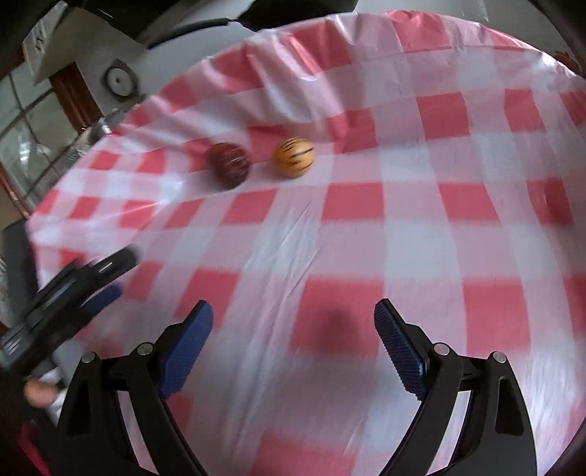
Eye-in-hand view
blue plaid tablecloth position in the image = Not in this picture
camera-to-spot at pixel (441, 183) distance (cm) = 18.1
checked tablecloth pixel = (366, 238)
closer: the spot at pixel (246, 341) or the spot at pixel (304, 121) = spot at pixel (246, 341)
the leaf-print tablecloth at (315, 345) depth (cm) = Not found
